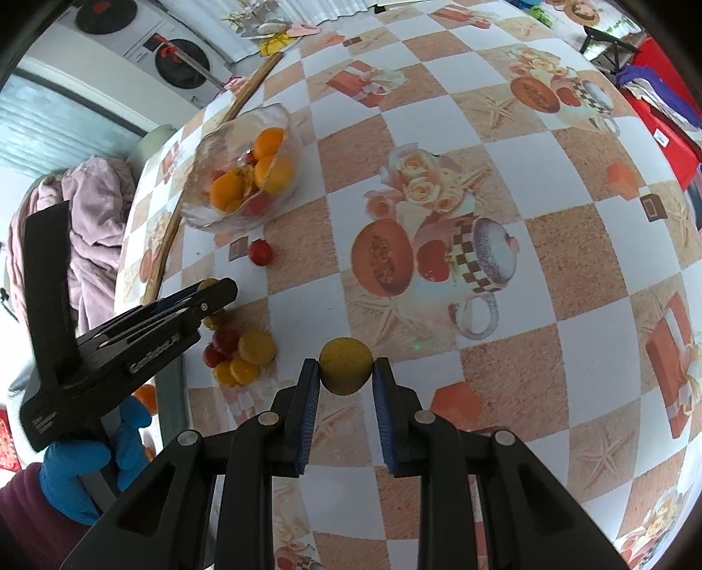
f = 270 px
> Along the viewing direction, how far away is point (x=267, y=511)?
Approximately 43 mm.
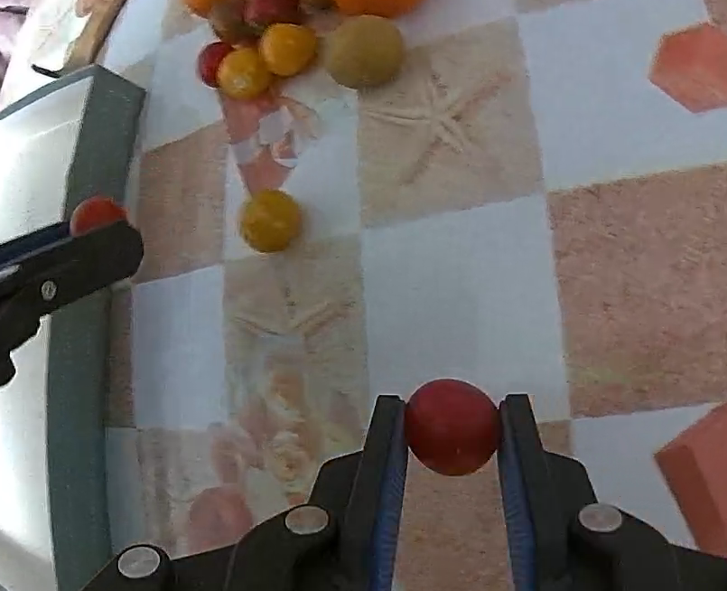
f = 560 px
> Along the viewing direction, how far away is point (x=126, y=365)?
Approximately 246 mm.
